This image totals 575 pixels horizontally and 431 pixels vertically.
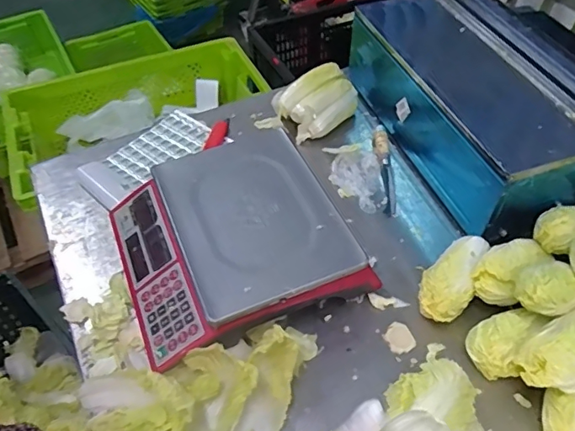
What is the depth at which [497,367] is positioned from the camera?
62.5 centimetres

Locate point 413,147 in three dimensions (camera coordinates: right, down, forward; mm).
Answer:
(238, -127, 953)

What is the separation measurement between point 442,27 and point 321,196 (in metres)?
0.41

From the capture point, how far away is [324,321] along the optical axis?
709 millimetres

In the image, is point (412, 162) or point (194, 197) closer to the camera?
point (194, 197)

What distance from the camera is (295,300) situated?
2.101 feet

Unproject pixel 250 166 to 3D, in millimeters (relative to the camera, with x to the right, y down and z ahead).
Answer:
(-55, -73, 759)

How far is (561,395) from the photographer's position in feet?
1.91

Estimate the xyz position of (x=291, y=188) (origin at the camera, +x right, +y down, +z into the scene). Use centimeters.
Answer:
(0.6, -3.8, 73.3)

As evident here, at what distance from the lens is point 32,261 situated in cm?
151.3

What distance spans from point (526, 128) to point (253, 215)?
407 mm

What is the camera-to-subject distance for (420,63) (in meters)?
0.81

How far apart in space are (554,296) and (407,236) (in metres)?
0.26

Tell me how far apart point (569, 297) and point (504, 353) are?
0.339 ft

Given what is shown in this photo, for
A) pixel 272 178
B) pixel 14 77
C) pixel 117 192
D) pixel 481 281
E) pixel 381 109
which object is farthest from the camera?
pixel 14 77

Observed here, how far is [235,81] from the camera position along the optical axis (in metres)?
1.35

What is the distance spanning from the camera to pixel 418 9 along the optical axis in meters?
0.92

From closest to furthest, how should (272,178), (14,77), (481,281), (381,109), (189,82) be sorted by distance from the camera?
(481,281)
(272,178)
(381,109)
(189,82)
(14,77)

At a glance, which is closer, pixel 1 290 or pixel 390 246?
pixel 390 246

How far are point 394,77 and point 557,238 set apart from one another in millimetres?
441

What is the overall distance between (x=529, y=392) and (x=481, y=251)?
0.19 metres

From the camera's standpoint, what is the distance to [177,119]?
3.140 feet

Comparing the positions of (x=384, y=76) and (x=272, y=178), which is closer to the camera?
(x=272, y=178)
